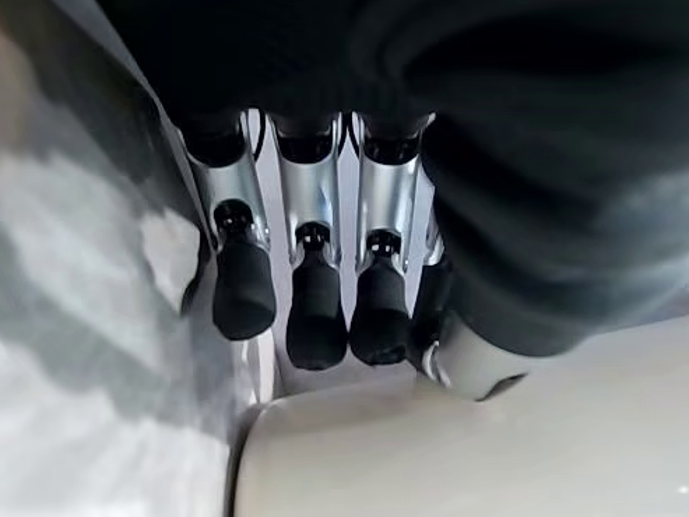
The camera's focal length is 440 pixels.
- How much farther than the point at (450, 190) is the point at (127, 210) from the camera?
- 2 centimeters
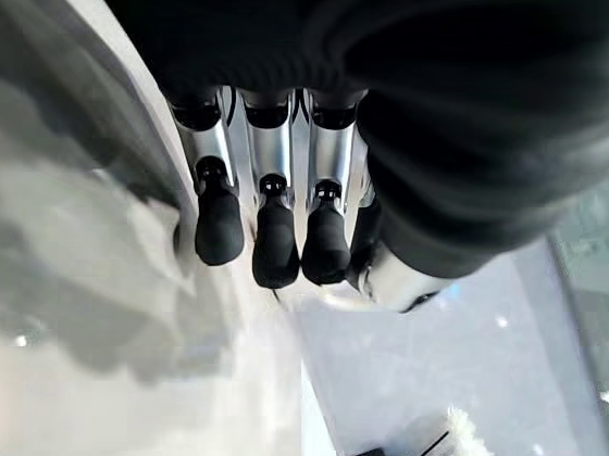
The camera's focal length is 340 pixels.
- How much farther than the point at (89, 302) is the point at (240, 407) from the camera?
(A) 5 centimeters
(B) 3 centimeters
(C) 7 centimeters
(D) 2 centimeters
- (C) 7 centimeters
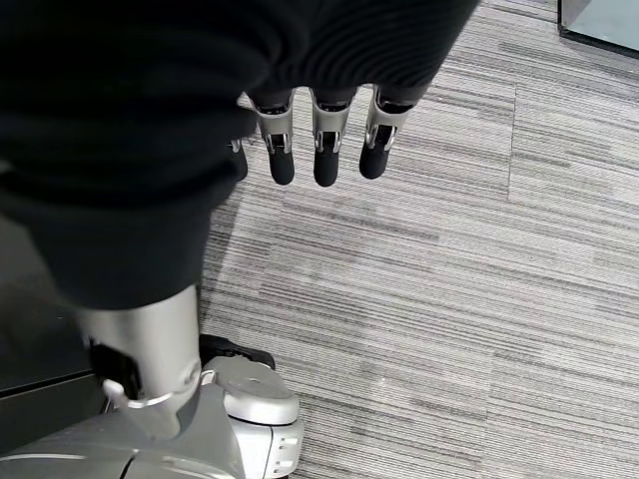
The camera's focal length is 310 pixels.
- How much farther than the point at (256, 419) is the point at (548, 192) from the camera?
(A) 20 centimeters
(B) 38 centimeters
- (B) 38 centimeters
